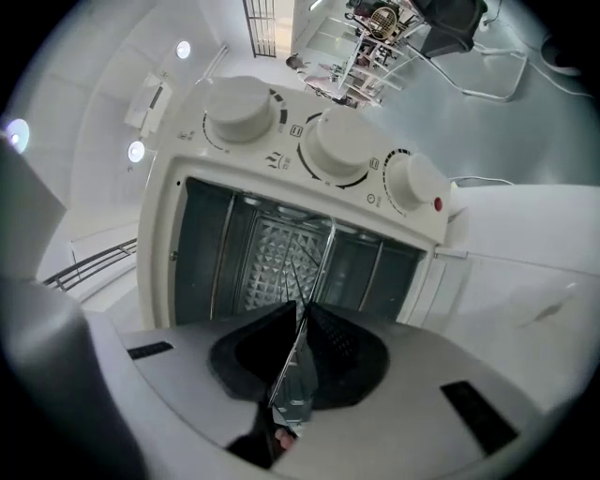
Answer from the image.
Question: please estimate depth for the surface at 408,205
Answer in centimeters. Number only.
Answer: 9.0

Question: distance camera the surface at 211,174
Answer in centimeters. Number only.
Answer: 7.3

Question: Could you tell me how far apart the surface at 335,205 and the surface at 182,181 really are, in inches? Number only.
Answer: 4.0

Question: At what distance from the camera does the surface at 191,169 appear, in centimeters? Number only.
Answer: 7.0

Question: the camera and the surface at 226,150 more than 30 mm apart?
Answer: Yes

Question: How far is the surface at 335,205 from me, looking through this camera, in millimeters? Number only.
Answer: 88

